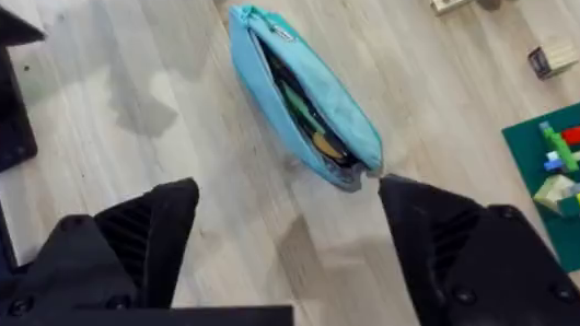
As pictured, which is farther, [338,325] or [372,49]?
[372,49]

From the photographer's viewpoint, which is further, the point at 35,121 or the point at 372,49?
the point at 35,121

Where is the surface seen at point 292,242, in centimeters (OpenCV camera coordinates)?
(0.3, 9.0, 45.8)

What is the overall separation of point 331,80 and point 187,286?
0.943 ft

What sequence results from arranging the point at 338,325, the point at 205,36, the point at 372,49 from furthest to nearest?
the point at 205,36, the point at 372,49, the point at 338,325

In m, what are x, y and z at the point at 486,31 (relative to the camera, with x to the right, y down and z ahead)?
(0.223, -0.150, 0.454)

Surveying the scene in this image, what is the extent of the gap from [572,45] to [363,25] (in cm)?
21.7

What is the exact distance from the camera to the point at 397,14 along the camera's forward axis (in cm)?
47.1

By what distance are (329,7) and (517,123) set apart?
251mm

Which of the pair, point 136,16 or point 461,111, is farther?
point 136,16

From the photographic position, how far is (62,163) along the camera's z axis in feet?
1.676

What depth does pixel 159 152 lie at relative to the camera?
0.494 metres

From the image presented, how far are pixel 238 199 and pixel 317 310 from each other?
0.153 meters

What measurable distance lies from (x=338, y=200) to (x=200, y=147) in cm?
17.8

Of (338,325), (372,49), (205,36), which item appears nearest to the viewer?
(338,325)

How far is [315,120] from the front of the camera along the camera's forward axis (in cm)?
42.9

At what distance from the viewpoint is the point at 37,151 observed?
51.8 centimetres

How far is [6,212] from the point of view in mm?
515

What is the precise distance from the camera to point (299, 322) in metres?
0.446

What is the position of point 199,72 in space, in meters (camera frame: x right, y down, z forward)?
(-0.113, -0.113, 0.498)

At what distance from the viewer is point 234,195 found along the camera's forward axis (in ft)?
1.555

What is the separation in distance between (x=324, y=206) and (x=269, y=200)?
0.064m

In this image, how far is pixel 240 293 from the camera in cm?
46.0
